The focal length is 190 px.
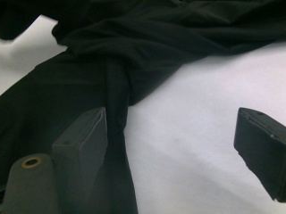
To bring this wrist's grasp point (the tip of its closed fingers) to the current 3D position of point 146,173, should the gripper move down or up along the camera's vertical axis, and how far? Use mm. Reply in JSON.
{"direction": "down", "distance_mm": 38}

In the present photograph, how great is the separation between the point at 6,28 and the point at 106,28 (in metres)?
0.091

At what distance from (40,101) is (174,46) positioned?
0.121 meters

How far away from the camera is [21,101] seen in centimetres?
14.8

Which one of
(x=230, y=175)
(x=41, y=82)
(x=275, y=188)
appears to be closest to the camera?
(x=275, y=188)

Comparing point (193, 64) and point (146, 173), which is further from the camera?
point (193, 64)

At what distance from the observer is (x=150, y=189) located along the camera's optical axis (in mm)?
123

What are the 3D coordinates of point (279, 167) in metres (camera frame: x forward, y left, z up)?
(0.064, -0.047, -0.021)

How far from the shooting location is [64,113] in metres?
0.143

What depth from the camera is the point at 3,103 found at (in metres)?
0.146

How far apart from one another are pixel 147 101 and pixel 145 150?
0.044 m

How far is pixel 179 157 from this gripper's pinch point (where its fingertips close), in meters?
0.038

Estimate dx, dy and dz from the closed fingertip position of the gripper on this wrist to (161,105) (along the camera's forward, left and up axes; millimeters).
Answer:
(49, 0, 7)

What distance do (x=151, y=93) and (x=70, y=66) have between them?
0.074 meters

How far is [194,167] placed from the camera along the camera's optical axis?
0.129 meters

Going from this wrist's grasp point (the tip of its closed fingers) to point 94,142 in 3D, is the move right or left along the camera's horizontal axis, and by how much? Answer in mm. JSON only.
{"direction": "left", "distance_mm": 34}

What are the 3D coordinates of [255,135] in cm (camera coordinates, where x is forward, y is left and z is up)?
(7.7, -4.6, -1.2)

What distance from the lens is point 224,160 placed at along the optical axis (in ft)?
0.429

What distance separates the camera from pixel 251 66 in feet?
0.594

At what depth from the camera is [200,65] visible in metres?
0.186

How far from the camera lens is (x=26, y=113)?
141 mm

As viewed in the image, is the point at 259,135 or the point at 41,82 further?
the point at 41,82

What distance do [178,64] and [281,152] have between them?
0.126 metres

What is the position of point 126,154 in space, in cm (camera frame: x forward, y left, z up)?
(13.5, 1.1, -3.3)

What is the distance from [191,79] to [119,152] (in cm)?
9.5

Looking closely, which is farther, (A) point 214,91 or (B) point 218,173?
(A) point 214,91

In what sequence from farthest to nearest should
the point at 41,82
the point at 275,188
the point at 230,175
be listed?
the point at 41,82, the point at 230,175, the point at 275,188
